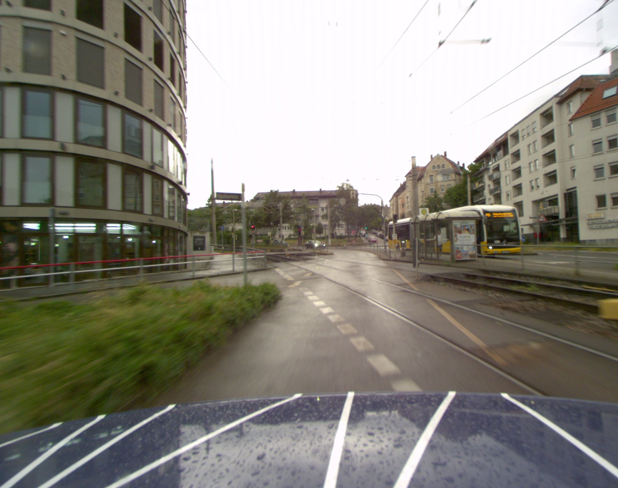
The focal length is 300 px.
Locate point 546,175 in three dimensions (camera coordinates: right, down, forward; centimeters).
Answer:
(3311, -954, 3701)

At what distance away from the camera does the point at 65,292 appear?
12.2 m

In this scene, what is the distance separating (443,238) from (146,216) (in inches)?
654

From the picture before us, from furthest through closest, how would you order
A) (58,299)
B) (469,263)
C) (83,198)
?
(83,198) > (469,263) > (58,299)

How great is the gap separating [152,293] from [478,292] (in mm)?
8881

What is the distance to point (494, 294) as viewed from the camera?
305 inches

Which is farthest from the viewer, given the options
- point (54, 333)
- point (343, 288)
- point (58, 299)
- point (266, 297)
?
point (58, 299)

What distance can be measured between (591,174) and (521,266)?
2766 cm

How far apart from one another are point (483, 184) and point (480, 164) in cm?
1405

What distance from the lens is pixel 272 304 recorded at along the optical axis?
7.33 meters

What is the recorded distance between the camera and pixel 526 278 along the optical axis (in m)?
9.25

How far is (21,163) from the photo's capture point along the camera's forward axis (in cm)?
1457

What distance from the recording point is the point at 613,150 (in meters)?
26.5

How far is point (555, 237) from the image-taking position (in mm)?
36726

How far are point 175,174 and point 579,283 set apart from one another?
20.6m

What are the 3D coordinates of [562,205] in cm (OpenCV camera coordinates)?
(3278, -486, 3395)

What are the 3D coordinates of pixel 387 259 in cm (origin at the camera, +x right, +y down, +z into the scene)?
(563, 110, 2032)

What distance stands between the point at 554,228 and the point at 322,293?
43835 millimetres

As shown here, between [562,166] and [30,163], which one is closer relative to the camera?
[30,163]

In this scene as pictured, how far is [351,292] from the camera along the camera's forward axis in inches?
369

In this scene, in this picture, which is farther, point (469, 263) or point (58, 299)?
point (469, 263)

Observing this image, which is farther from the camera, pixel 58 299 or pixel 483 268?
pixel 483 268

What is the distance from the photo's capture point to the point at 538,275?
966 centimetres
